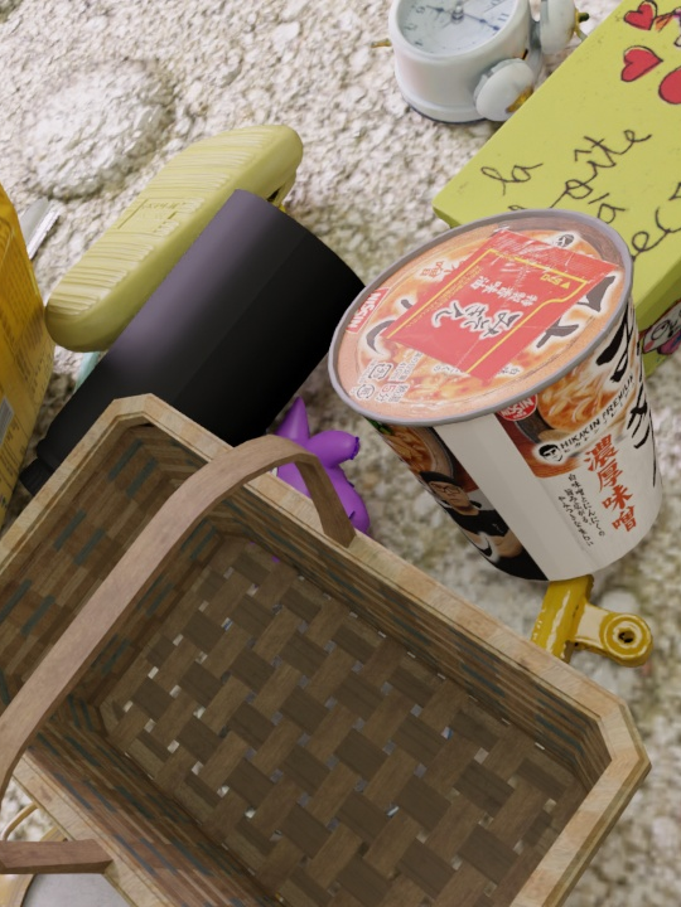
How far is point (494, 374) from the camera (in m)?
0.430
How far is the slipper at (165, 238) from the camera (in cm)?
64.7
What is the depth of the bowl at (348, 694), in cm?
51.4
